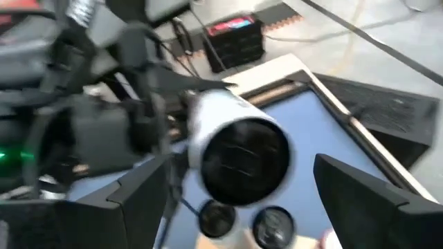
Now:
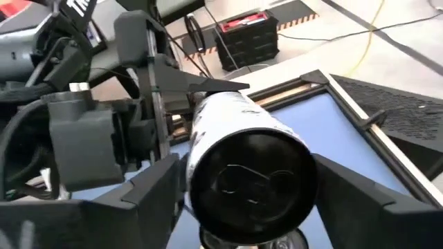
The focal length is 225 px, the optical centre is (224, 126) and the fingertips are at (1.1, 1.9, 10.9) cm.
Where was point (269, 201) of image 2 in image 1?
[258, 172]
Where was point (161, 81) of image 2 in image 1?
[163, 83]
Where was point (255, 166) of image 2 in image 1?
[247, 147]
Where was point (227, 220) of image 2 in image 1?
[227, 190]
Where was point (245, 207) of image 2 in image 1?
[240, 178]
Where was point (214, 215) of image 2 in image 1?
[217, 186]
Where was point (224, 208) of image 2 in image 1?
[225, 180]
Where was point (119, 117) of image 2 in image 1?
[127, 115]
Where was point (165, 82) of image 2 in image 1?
[166, 84]
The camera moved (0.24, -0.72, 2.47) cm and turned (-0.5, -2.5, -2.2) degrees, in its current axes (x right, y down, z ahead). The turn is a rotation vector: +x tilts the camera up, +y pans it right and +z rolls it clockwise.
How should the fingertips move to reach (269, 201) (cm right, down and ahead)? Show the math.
Same point in image 1: (258, 172)
Lens distortion: small
With the camera's turn undone = (258, 172) rotated by (0.5, 2.5, 2.2) degrees = (266, 172)
Parallax in y = 172 - 201 = -29 px
Pixels from centre = 172 - 126 = 46 px
Depth = (focal length · move down - pixels from centre · move ahead) / parallax = (225 · (-0.72) - 46 · 2.47) / (-29) = (-162 - 113.62) / (-29) = -275.62 / (-29) = 9.5 cm
Right of the camera = (x - centre x) · depth / focal length = (269 - 224) · 9.5 / 225 = 1.9 cm
Down from the camera = (y - centre y) · depth / focal length = (201 - 126) · 9.5 / 225 = 3.2 cm
Offset = (right, down, depth) - fingertips = (1.9, 3.2, 9.5) - (1.1, 1.9, 10.9) = (0.8, 1.3, -1.4) cm
Between the fingers? yes
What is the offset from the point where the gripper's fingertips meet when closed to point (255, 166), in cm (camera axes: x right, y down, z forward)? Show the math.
Same point in image 1: (247, 147)
Lens distortion: small
With the camera's turn undone = (247, 147) rotated by (0.5, 2.5, 2.2) degrees = (256, 146)
Parallax in y = 146 - 166 = -20 px
Pixels from centre = 146 - 126 = 20 px
Depth = (focal length · move down - pixels from centre · move ahead) / parallax = (225 · (-0.72) - 20 · 2.47) / (-20) = (-162 - 49.4) / (-20) = -211.4 / (-20) = 10.6 cm
Right of the camera = (x - centre x) · depth / focal length = (255 - 224) · 10.6 / 225 = 1.5 cm
Down from the camera = (y - centre y) · depth / focal length = (166 - 126) · 10.6 / 225 = 1.9 cm
Offset = (right, down, depth) - fingertips = (1.5, 1.9, 10.6) - (1.1, 1.9, 10.9) = (0.4, 0.0, -0.3) cm
Between the fingers? yes
